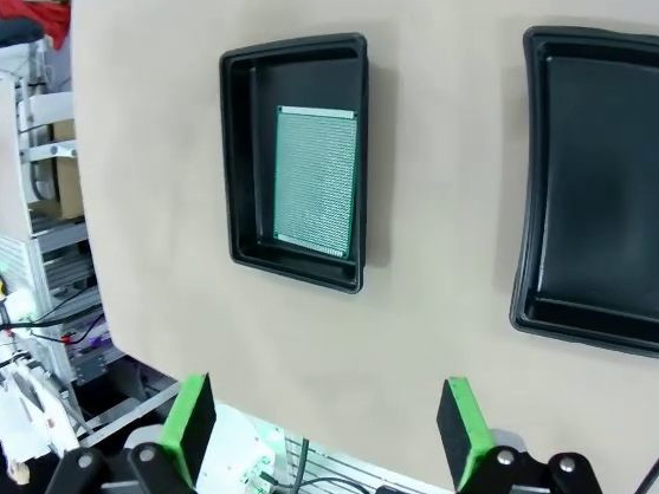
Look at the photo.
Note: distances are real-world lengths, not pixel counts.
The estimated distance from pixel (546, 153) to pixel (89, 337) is 197.0 centimetres.
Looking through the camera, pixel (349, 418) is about 39.6 centimetres away.
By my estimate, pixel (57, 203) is 159.0 centimetres from the camera.
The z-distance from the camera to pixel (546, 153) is 23.8 centimetres.
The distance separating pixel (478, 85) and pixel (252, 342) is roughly 33.4 centimetres.
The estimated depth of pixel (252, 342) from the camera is 44.2 centimetres.
